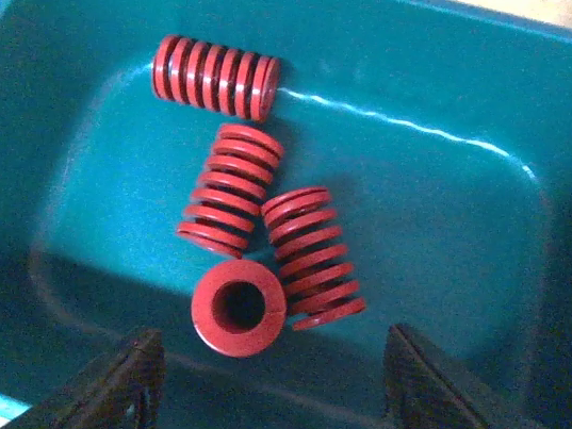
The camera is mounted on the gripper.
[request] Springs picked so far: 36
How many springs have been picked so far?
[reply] 36 springs
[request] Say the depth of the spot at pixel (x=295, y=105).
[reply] Approx. 197 mm
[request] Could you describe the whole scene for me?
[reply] Four red coil springs sit in a glossy teal container, three lying on their sides and one standing on end so its round opening faces the camera. Two dark, blurry gripper fingers reach in from the bottom of the view. A bright streak of light reflects along the container's inside.
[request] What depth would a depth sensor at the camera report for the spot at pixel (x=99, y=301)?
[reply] Approx. 177 mm
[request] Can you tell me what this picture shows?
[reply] It shows several red coil springs lying in a teal bin, with dark gripper fingers at the bottom edge.
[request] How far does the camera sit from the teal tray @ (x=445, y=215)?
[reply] Approx. 187 mm
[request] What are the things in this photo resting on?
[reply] They are resting on the smooth, shiny floor of a teal container.
